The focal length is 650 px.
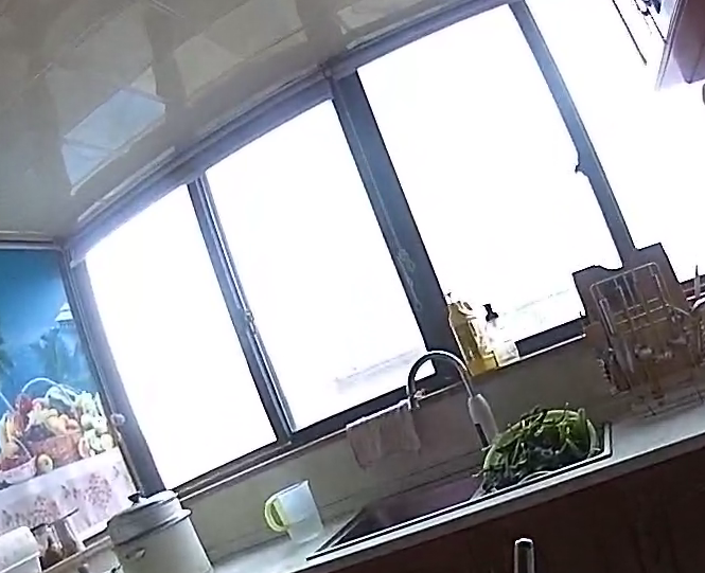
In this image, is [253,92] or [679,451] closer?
[679,451]

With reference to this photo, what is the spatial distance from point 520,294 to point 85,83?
146.6cm

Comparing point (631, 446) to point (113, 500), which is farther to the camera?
point (113, 500)

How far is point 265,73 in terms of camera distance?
2.146 meters

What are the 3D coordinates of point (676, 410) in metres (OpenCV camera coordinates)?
(0.764, 0.273, 1.388)

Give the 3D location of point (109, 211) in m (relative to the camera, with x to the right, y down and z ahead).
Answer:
(-0.983, -0.350, 2.514)

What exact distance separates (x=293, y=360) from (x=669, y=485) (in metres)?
1.395

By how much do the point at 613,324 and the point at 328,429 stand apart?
0.987 metres

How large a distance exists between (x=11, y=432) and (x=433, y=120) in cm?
170.8

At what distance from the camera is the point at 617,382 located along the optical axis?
5.029 ft

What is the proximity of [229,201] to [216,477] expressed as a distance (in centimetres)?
97.4

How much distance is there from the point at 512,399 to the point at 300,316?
81.4 cm

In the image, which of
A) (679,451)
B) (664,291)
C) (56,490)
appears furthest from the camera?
(56,490)

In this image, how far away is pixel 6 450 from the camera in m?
1.912

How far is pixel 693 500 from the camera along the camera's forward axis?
1115mm

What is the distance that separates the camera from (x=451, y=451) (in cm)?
180.3

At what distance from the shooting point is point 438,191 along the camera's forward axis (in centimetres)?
208.8

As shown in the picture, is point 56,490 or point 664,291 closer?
point 664,291

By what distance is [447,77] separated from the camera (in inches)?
82.18

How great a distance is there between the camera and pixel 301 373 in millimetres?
2236

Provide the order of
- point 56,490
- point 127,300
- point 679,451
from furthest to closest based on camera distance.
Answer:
point 127,300 → point 56,490 → point 679,451

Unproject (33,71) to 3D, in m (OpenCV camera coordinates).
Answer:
(-0.861, -0.617, 1.527)

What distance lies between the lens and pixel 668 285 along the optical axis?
1.524m
